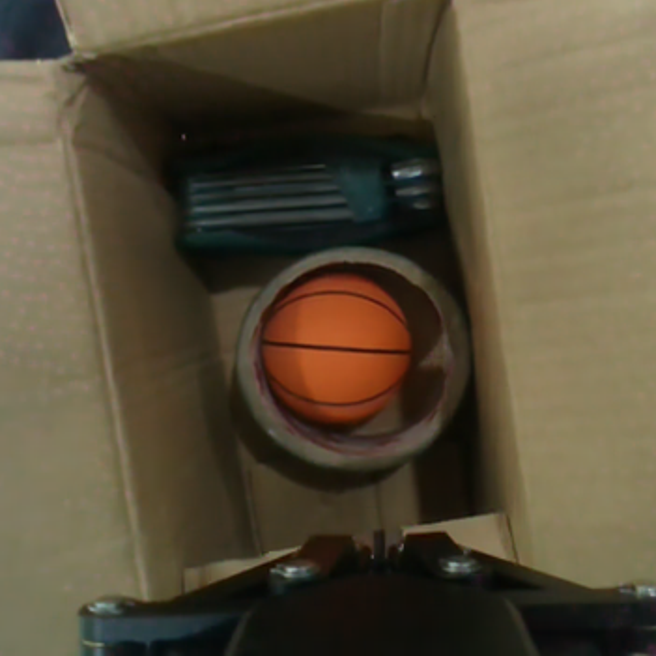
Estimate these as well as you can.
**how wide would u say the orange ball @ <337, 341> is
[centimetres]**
~6 cm

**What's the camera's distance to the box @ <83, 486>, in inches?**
~9 in

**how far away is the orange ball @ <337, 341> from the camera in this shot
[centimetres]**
~32 cm

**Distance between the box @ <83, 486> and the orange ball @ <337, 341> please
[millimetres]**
~114 mm

